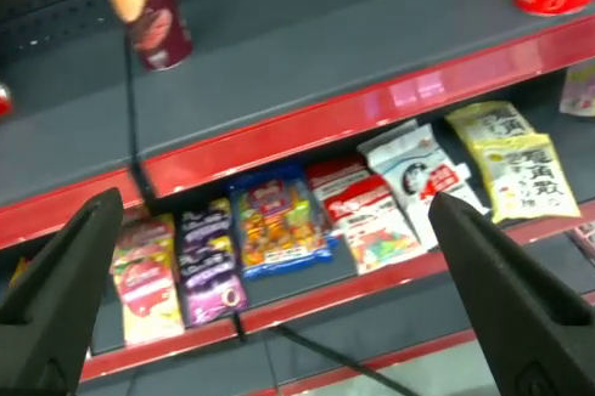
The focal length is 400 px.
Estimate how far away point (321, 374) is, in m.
1.010
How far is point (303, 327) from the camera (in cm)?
107.7
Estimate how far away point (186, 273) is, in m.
0.778
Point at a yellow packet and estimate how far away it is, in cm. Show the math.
Position in the image: (518, 162)
Edge pixels: (488, 191), (562, 169)
Apparent size = √((562 − 488)² + (191 − 169)²) = 77 px
Physical size ≈ 13.4 cm
Depth = focal length × physical size ÷ apparent size = 400 × 13.4 ÷ 77 = 69.6 cm
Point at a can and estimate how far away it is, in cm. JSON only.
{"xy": [150, 28], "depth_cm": 43.8}
